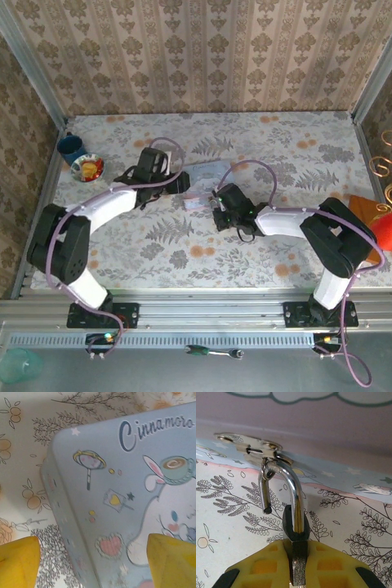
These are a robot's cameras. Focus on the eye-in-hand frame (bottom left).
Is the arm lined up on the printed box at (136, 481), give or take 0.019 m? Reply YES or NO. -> NO
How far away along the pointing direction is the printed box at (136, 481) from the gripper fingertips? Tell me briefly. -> Estimated 0.048 m.
